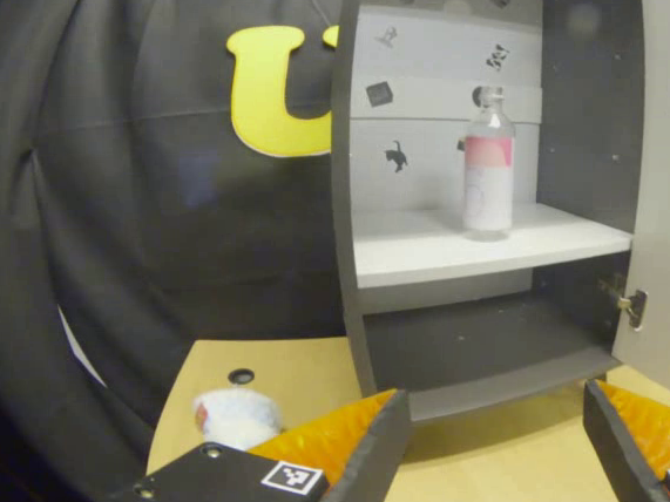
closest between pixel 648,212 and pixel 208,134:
Pixel 648,212
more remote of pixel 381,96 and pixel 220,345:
Pixel 220,345
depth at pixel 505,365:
475 millimetres
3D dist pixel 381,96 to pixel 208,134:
397 millimetres
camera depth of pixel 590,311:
481 millimetres
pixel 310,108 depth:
741 millimetres
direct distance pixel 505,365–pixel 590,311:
176 millimetres
